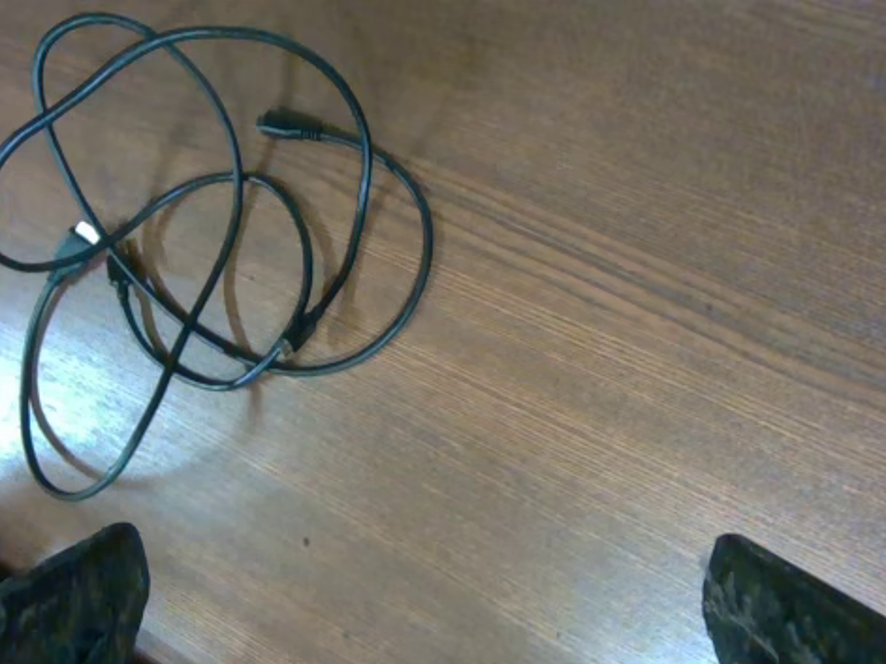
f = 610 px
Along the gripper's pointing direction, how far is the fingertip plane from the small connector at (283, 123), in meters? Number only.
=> 0.331
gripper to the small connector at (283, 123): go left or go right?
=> left
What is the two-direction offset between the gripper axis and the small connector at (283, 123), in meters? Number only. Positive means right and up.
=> [-0.095, 0.035]
